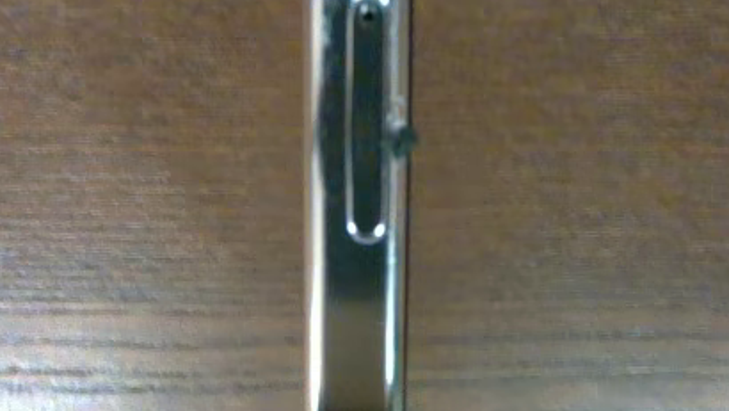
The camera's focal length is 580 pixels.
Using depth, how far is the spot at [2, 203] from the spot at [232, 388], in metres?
~0.059 metres

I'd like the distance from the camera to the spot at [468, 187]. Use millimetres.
~110 millimetres

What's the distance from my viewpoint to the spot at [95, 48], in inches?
~4.4 inches

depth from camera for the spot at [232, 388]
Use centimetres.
~11.8 centimetres

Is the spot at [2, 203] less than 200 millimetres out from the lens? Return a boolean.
true

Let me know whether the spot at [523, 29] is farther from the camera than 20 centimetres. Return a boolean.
false

